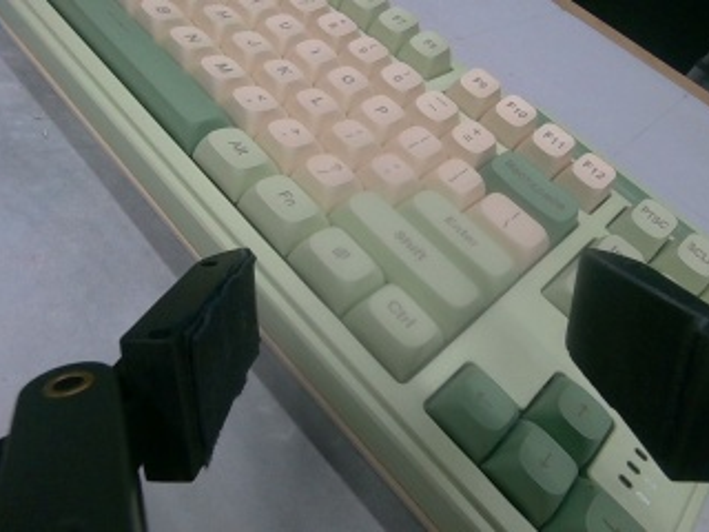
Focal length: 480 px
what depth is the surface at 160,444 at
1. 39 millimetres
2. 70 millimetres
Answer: 2.
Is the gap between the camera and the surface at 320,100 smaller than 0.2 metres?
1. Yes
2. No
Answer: 1.
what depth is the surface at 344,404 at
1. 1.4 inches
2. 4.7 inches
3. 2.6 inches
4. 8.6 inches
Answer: 2.
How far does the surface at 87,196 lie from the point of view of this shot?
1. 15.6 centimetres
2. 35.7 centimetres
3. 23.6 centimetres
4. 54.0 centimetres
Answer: 1.
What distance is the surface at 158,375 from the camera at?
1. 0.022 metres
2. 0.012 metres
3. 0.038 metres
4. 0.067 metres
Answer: 4.
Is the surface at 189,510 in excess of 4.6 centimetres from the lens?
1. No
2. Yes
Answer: 2.
